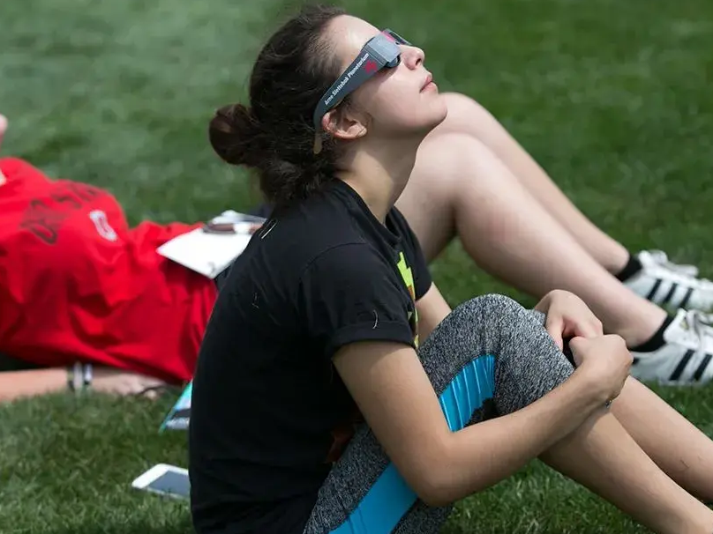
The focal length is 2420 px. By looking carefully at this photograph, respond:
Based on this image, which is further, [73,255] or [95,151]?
[95,151]

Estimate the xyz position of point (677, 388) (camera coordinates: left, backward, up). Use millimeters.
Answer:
(-1070, -8074, -405)

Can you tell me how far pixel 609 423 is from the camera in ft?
17.3

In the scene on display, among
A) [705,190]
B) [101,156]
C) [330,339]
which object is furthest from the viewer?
[101,156]

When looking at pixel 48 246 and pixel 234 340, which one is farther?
pixel 48 246

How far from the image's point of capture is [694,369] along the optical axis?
8.08 meters

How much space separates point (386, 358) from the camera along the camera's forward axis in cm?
486

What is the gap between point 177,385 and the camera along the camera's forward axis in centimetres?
889

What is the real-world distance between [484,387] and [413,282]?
830mm

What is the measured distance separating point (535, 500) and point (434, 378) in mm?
1592

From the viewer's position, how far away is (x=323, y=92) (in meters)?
5.32

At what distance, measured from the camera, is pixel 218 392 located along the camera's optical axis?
214 inches

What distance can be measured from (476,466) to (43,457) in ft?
10.4

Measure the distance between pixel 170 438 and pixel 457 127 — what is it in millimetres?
1721

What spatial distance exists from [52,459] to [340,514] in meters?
2.74

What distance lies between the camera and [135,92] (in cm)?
1737

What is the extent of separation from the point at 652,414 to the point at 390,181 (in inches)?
34.7

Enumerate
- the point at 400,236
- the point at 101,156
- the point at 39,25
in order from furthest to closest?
the point at 39,25
the point at 101,156
the point at 400,236

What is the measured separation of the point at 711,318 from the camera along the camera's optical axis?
8771 mm

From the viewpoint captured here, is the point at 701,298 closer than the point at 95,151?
Yes

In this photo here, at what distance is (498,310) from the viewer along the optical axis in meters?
5.38

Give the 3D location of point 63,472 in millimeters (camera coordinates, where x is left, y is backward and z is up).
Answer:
(932, -7707, -657)

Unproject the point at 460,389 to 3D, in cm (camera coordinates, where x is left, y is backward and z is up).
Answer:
(-23, -536, -27)
